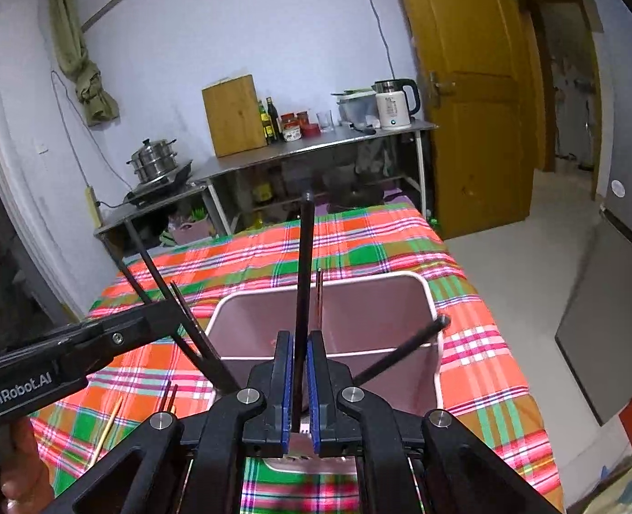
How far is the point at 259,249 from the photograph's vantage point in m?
0.538

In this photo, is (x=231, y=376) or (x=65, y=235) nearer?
(x=231, y=376)

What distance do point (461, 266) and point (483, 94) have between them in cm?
95.0

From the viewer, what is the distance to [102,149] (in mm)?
1277

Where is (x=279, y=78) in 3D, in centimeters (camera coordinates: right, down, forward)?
(-18.2, -99.5, 132.9)

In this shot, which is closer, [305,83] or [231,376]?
[231,376]

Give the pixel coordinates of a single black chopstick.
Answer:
(305, 273)

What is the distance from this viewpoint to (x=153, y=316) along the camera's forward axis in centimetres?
11.9

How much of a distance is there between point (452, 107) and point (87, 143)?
1.977 metres

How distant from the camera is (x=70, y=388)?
58 millimetres

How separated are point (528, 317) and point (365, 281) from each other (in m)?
1.271

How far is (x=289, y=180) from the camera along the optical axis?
5.010 ft

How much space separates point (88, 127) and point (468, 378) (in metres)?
1.984

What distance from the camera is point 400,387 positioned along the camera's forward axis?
170mm

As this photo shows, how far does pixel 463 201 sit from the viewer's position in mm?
1439

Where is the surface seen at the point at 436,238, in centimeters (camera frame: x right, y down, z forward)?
(20.6, -3.2, 45.1)

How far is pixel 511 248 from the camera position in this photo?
4.567 ft

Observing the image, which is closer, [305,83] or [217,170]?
[217,170]
